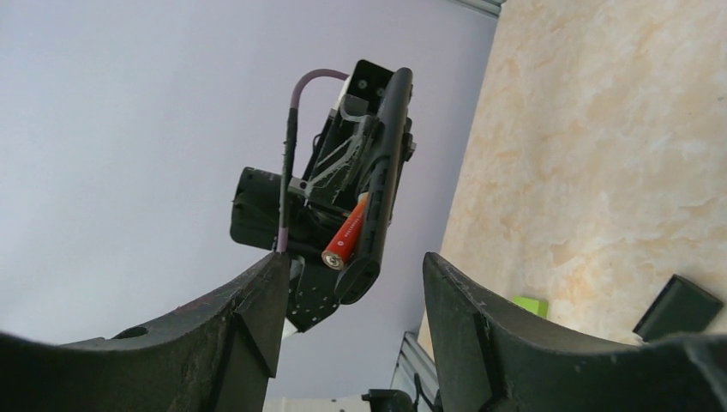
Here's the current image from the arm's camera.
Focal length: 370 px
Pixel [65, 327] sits 68.2 centimeters from the camera.
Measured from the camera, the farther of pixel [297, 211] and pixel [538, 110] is pixel [538, 110].
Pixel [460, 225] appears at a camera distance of 69.1 centimeters.
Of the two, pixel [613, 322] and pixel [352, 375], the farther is pixel [352, 375].
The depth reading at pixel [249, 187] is 33.2 centimeters.
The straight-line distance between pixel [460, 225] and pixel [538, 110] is 24.3 centimeters.
